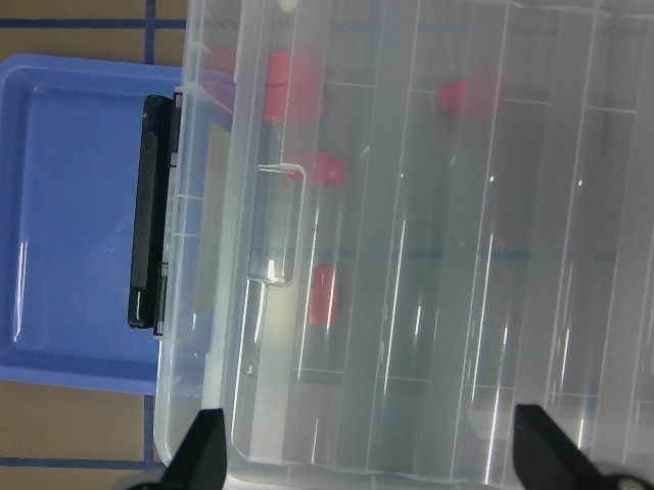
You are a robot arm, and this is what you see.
What's the depth to point (147, 16)? Use a full sentence.
Seen from the camera, point (147, 16) lies at a depth of 19.3 inches.
What is the distance between the camera and point (36, 426)? Use a full sentence.
Relative to the camera, point (36, 426) sits at a depth of 20.0 inches.
What's the depth to point (173, 76)? Use a full sentence.
Point (173, 76) lies at roughly 18.6 inches from the camera.
How far into the scene is point (87, 303), counting from the camera? Use a full sentence.
Along the camera's viewing axis, point (87, 303) is 19.7 inches out.
How far back from the lens is point (126, 21)? Use a full sentence.
From the viewpoint of this photo, point (126, 21) is 19.4 inches away.
